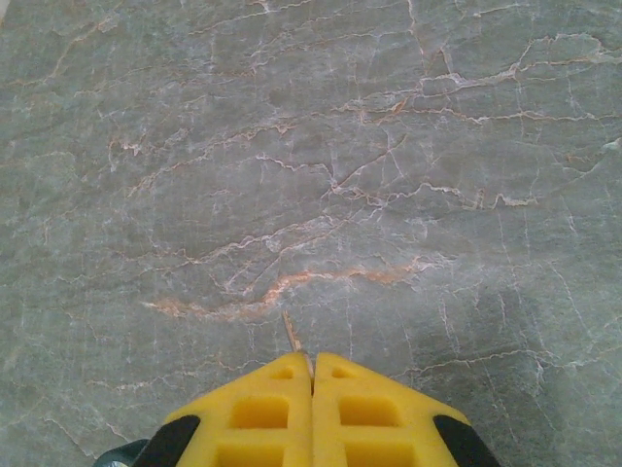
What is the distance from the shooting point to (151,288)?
24.8cm

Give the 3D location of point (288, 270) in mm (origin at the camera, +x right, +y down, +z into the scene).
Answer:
(-15, 22, 208)

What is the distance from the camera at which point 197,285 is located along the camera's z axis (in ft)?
0.761

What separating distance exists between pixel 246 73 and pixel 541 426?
24.9 cm

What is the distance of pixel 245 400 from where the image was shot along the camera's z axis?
71 mm

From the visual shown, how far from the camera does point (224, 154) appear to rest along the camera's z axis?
0.245 m

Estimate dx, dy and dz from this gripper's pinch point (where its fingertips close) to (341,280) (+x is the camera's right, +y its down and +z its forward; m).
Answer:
(0.013, -0.010, 0.101)

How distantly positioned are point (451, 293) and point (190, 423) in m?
0.136

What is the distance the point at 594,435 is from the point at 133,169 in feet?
0.988

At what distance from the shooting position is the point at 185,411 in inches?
2.62

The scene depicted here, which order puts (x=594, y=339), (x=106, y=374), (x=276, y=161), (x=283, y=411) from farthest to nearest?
(x=106, y=374)
(x=276, y=161)
(x=594, y=339)
(x=283, y=411)

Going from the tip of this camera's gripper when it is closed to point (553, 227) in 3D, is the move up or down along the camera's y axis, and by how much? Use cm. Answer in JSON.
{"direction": "up", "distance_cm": 3.7}

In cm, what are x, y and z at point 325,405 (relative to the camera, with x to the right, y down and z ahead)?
(0.2, 3.1, 6.8)

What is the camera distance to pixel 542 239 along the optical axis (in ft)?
0.525

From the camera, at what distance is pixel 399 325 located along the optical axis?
0.582 ft

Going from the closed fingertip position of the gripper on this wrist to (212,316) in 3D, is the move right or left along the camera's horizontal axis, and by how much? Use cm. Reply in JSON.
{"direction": "left", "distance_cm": 6.1}

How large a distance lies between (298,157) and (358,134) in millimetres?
37

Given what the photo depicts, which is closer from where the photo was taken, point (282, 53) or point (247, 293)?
point (247, 293)

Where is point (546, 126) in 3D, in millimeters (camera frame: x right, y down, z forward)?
(104, -46, 169)

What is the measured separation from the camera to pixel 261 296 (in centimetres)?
21.1

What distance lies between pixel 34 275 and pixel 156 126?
159 mm

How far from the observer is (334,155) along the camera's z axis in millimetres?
211

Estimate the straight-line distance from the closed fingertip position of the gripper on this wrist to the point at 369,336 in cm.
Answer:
9.4

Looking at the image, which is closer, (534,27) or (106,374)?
(534,27)

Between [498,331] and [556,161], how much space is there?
7.8 cm

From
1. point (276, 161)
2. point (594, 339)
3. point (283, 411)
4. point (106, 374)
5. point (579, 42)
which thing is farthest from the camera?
point (106, 374)

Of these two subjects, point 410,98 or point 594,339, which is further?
point 410,98
